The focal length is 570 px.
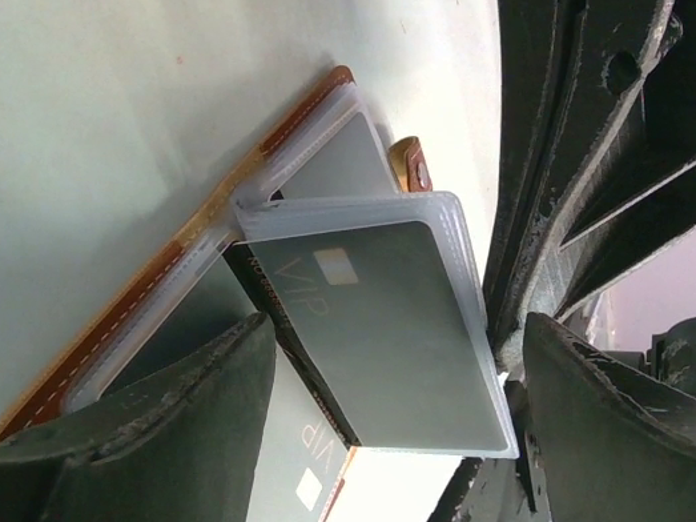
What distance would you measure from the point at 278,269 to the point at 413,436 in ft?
0.227

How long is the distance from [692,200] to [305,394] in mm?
128

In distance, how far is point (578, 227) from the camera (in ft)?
0.481

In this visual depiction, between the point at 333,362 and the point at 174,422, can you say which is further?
the point at 333,362

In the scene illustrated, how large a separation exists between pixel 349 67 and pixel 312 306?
10.3 cm

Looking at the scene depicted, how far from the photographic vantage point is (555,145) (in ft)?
0.454

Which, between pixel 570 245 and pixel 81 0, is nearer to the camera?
pixel 81 0

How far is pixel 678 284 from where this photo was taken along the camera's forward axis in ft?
2.140

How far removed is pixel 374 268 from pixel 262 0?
0.093m

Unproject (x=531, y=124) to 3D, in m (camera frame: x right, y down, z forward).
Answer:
(0.048, -0.035, 0.144)

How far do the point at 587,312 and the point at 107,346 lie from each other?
1.690ft

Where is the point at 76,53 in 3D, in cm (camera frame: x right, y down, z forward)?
(-5.7, -4.3, 12.5)

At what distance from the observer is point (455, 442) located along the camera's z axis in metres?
0.170

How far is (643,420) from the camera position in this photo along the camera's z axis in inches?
2.98

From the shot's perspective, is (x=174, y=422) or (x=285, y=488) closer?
(x=174, y=422)

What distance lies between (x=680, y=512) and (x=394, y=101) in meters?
0.204

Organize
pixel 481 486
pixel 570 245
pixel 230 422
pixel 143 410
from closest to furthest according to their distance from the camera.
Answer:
pixel 143 410, pixel 230 422, pixel 570 245, pixel 481 486

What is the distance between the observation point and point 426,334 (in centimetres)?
14.7

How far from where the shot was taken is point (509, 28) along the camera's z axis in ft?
0.478

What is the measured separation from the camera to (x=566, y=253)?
0.487 feet

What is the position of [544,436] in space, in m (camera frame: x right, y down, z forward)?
(0.044, 0.039, 0.123)

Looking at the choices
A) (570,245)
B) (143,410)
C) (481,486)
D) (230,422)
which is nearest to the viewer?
(143,410)

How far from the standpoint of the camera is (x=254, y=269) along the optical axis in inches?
5.94
